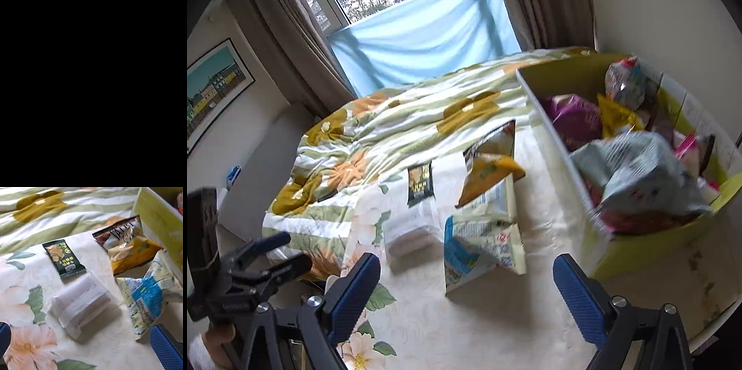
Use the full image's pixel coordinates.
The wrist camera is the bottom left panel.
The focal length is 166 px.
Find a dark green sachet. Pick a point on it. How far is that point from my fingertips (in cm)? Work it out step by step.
Where the fingertips would meet: pixel (81, 320), depth ≈ 13.1 cm
Dark green sachet: pixel (64, 258), depth ≈ 32.8 cm
Ahead = object depth - fingertip depth = 32.8 - 13.1 = 19.7 cm
Right of the fingertips ≈ -3.4 cm
Down from the fingertips ≈ -7.2 cm
Total distance = √(ahead² + right² + down²) = √(19.7² + (-3.4)² + (-7.2)²) = 21.2 cm
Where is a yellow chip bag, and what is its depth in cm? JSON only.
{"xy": [131, 247], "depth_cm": 30.3}
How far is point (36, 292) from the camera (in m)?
0.291
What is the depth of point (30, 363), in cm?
22.0
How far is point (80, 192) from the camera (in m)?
0.835
